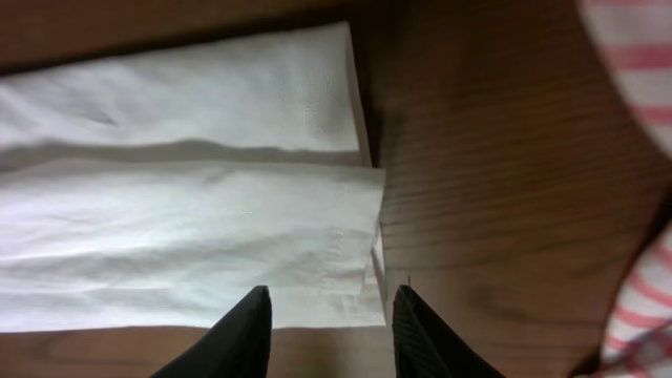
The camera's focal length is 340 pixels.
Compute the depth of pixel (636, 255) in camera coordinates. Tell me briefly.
Looks like 16.9 cm.
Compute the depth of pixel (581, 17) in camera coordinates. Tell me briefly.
Looks like 11.7 cm.
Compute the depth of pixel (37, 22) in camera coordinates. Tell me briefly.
Looks like 12.9 cm.
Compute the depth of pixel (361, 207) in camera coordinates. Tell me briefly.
Looks like 16.4 cm.
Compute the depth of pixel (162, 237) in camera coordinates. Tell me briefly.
Looks like 18.2 cm.
